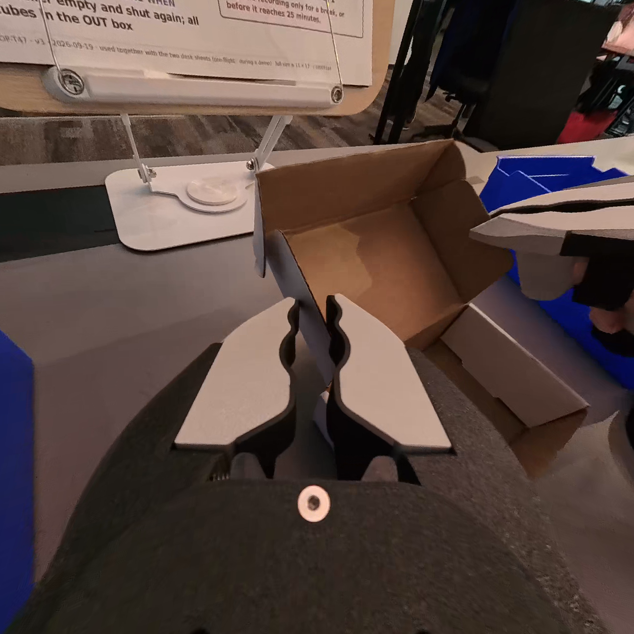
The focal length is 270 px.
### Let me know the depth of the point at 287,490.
5.1 cm from the camera.

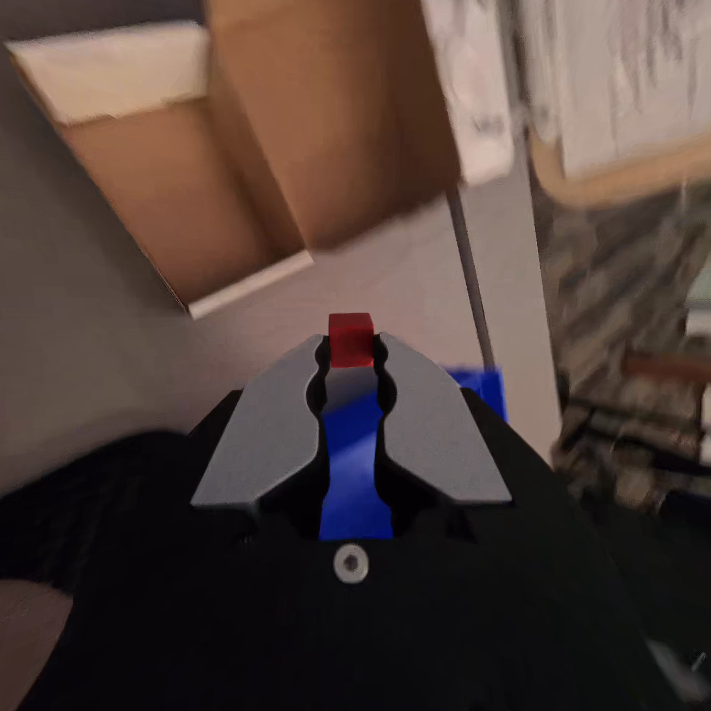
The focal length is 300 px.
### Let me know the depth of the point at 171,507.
6.2 cm from the camera.

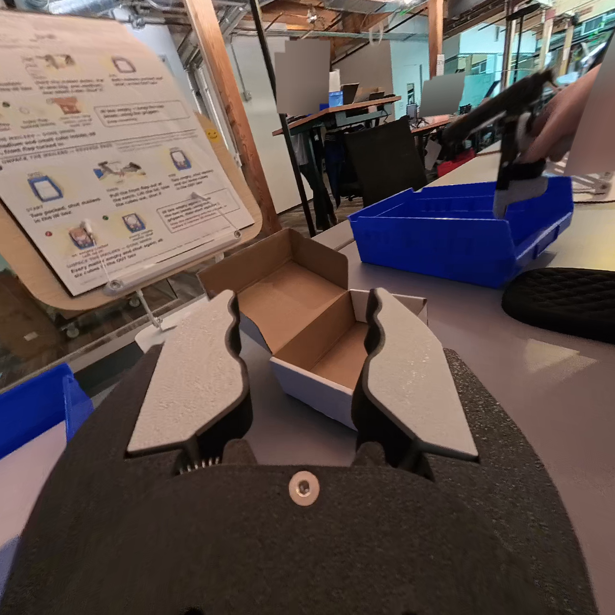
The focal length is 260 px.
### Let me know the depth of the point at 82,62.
36.2 cm from the camera.

